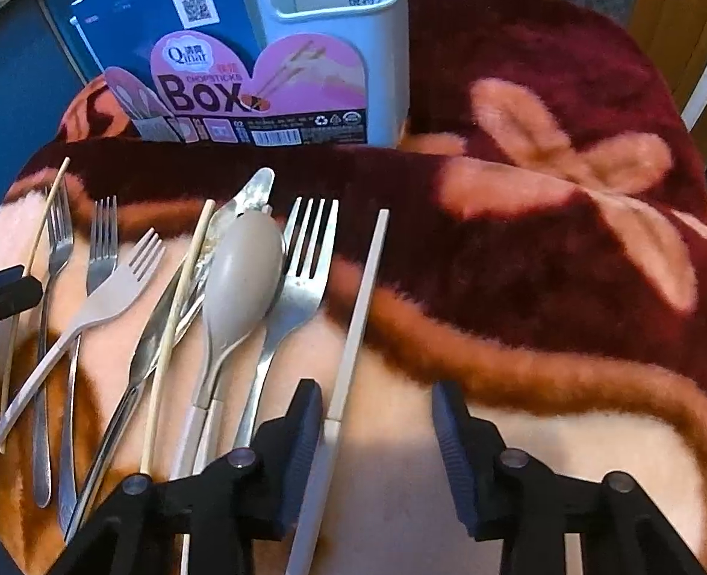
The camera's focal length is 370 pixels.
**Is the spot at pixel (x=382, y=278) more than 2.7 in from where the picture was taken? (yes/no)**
yes

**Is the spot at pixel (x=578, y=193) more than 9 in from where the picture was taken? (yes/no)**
no

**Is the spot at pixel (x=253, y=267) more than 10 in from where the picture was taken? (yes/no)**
no

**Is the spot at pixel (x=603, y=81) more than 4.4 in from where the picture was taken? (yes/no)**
yes

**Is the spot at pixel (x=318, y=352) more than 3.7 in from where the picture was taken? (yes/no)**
yes

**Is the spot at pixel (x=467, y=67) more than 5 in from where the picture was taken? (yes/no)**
yes

